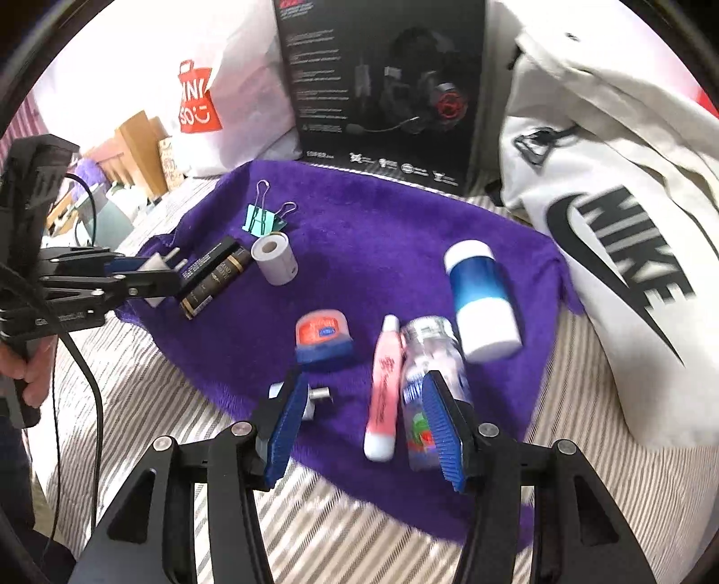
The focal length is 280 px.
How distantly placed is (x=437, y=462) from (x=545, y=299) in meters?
0.122

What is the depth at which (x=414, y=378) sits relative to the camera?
136mm

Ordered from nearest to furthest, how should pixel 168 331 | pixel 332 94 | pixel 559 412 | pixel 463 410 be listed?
pixel 463 410 → pixel 559 412 → pixel 168 331 → pixel 332 94

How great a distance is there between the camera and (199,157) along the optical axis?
288mm

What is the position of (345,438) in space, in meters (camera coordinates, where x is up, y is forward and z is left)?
(-0.076, 0.145, 0.011)

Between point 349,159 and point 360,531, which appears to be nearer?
point 360,531

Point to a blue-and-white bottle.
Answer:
(481, 300)

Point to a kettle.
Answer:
(108, 215)

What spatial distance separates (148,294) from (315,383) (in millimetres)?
125

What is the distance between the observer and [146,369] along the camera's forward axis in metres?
0.182

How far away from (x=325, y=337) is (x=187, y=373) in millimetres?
109

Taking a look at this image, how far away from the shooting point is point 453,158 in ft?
0.754

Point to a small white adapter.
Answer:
(312, 397)

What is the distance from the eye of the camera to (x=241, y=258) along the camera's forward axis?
0.712 feet

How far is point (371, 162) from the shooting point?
0.917ft

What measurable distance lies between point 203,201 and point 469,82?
0.915 ft

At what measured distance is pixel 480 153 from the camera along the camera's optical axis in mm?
234

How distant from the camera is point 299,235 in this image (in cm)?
23.8

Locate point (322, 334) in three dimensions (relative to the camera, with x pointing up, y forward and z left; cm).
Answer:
(-1.7, 16.2, 2.5)

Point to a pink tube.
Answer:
(384,387)

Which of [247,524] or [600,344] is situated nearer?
[247,524]

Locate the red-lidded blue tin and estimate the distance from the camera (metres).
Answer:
(322, 338), 0.161 metres

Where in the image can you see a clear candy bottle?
[427,359]
